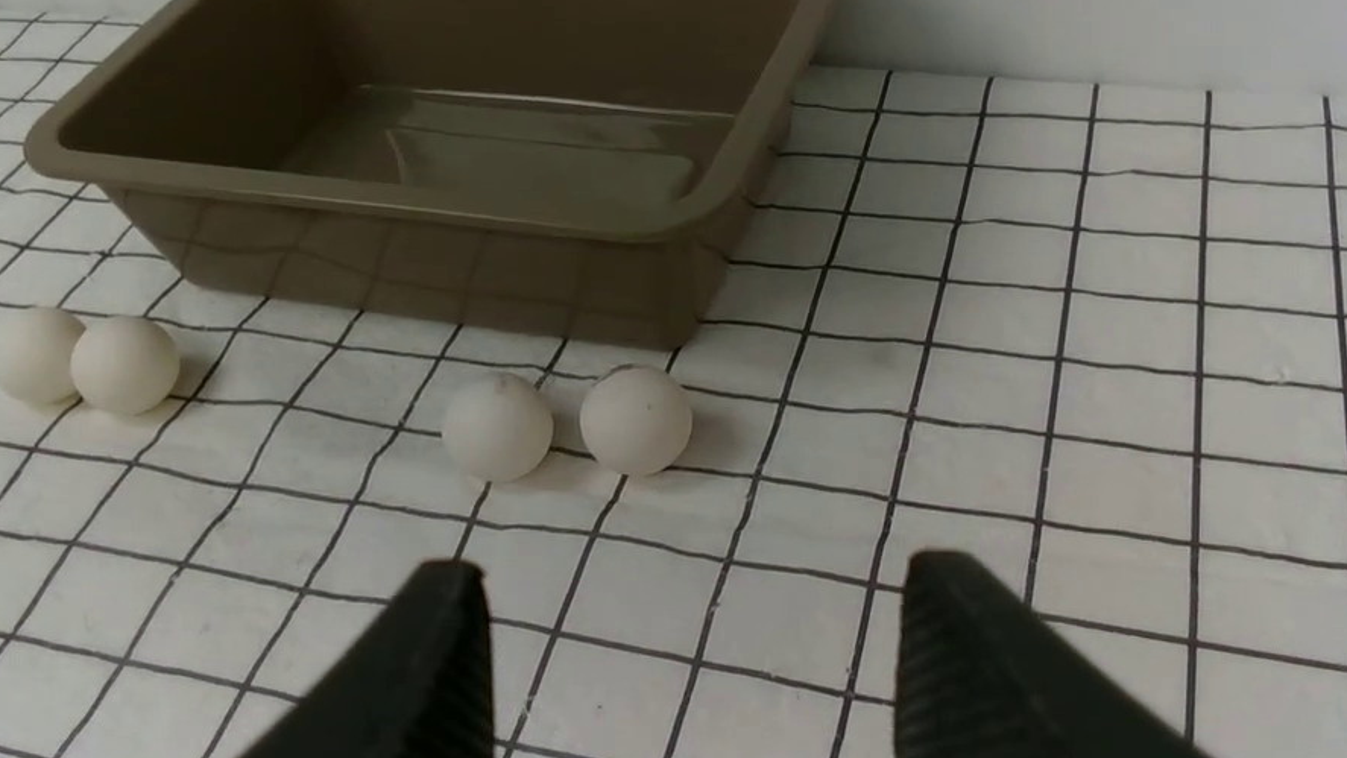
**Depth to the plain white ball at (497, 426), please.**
47.0 cm

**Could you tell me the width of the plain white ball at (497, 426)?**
3.6 cm

